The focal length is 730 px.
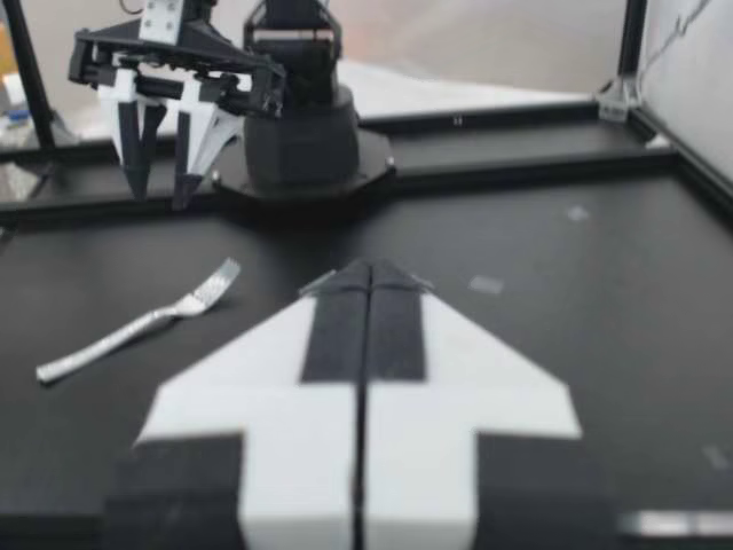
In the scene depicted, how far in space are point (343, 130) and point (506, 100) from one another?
36.3cm

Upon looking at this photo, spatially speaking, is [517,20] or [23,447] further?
[517,20]

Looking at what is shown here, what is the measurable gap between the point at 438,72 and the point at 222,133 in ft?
2.16

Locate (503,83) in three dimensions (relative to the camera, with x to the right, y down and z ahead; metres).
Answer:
(0.207, -0.299, 1.076)

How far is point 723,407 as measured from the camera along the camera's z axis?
48.5cm

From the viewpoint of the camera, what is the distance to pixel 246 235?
0.74m

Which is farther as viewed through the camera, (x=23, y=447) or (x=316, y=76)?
(x=316, y=76)

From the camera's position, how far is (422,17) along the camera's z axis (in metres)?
1.07

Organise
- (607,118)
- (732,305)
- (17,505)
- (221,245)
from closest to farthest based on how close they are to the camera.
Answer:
(17,505)
(732,305)
(221,245)
(607,118)

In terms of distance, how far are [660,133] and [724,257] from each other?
0.26m

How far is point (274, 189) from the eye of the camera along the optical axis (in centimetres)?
77.1

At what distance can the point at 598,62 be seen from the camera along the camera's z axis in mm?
1002

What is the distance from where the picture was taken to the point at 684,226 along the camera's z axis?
699 millimetres

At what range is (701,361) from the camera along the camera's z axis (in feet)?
1.73

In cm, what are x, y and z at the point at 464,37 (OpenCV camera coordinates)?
(14.8, -36.2, 106.3)

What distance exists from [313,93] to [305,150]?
6.0 centimetres

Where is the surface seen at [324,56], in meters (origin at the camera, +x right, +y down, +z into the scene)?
(-0.037, -0.221, 0.705)

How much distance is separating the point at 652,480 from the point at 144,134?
1.355 ft

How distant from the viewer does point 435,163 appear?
868 millimetres

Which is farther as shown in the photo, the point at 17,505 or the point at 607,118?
the point at 607,118

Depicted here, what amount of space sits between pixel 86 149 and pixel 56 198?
0.17m

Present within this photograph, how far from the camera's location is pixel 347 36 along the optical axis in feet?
3.71

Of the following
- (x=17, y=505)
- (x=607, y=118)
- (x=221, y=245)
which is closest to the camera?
(x=17, y=505)
